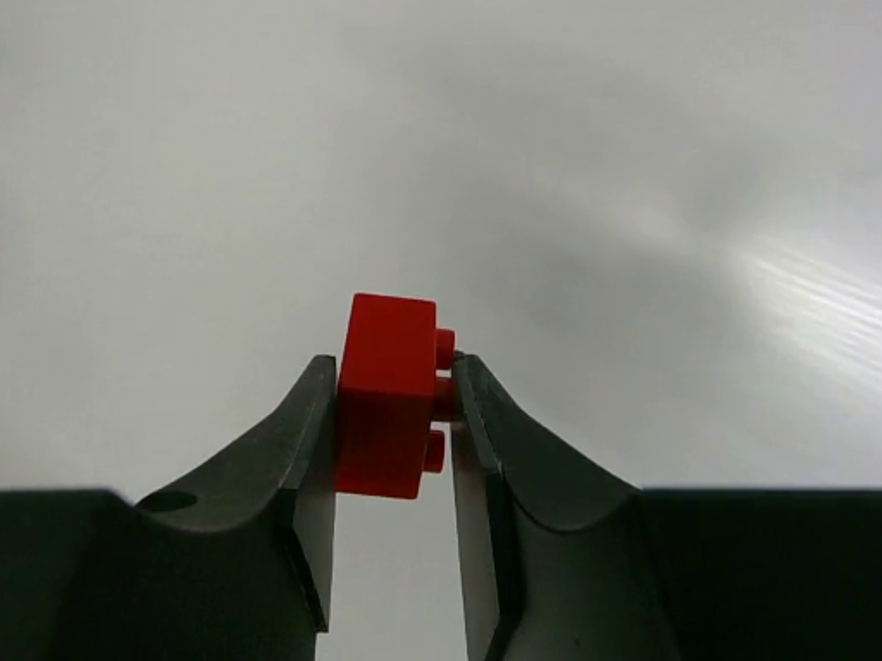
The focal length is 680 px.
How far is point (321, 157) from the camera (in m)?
0.385
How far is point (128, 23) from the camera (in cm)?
43.6
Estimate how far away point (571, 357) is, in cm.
33.6
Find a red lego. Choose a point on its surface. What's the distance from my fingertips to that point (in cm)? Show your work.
Where the fingertips would meet: at (396, 369), depth ≈ 14.9 cm
Red lego: at (393, 391), depth ≈ 13.0 cm
Forward = object depth - fingertip depth = 13.0 - 14.9 = -1.9 cm
Right of the fingertips ≈ 0.0 cm
Down from the fingertips ≈ 0.2 cm
Distance = √(forward² + right² + down²) = √((-1.9)² + 0.0² + 0.2²) = 1.9 cm
